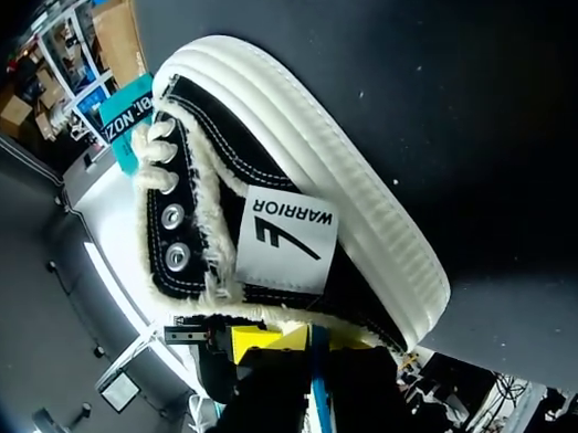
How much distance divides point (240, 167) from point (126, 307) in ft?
11.146

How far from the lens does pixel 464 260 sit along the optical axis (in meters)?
0.079

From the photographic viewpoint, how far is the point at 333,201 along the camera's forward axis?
0.089 m

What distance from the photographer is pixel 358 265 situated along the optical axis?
0.281 feet

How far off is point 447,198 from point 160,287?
0.375 feet

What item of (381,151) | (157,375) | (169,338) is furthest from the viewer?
(157,375)

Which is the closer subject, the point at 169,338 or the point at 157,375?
the point at 169,338

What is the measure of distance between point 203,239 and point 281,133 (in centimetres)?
5.4

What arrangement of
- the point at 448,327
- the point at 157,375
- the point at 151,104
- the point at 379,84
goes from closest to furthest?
the point at 379,84 → the point at 448,327 → the point at 151,104 → the point at 157,375

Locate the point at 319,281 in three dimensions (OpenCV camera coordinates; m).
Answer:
(0.011, 0.024, 0.083)

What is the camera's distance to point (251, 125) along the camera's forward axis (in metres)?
0.094

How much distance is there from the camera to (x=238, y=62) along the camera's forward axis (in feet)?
0.316

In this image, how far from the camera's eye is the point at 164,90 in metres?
0.106

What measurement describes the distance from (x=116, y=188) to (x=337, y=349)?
12.062 ft

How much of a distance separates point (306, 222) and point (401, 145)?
4.6 centimetres

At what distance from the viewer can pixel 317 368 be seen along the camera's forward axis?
0.080 meters

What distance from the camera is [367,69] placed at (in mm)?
66

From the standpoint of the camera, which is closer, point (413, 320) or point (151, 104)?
point (413, 320)

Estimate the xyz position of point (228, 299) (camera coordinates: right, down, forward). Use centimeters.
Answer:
(-2.3, 3.0, 8.0)

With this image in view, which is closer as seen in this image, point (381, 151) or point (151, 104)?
point (381, 151)

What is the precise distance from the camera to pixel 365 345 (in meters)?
0.083

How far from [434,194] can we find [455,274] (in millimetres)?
44

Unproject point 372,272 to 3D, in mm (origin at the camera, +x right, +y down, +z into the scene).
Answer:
(33, 22, 84)
